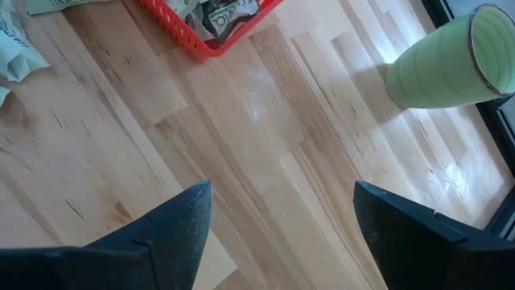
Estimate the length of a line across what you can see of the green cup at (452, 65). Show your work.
Physical size: about 7.9 cm
Endpoints: (444, 25), (460, 105)
Size in the image = sqrt((460 - 444)^2 + (105 - 25)^2) = 82 px
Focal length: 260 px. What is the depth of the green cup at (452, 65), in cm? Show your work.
Depth = focal length * physical size / size in the image = 260 * 7.9 / 82 = 25.0 cm
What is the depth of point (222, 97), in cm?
24.5
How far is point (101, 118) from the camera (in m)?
0.206
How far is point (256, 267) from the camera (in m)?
0.238
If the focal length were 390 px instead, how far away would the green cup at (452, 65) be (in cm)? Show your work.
Depth = focal length * physical size / size in the image = 390 * 7.9 / 82 = 37.6 cm
